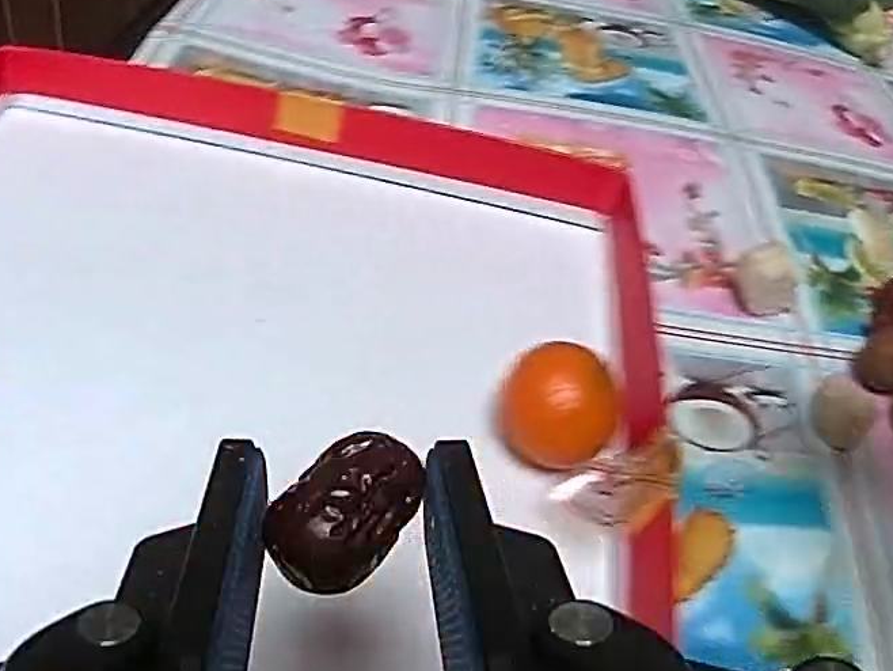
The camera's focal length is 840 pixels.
If this photo were mirrored horizontally, which would appear on the right, the dark date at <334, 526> or the orange at <559, 391>?
The dark date

If the orange at <559, 391> is towed to the left on screen, is it being pulled toward the dark date?
Yes

Sorting items by how far they are from the camera, farthest first, does the dark date come after the orange at <559, 391>?
Yes

If depth keying removed only the more distant of the dark date and the orange at <559, 391>, would the orange at <559, 391> disappear from the picture?
Yes

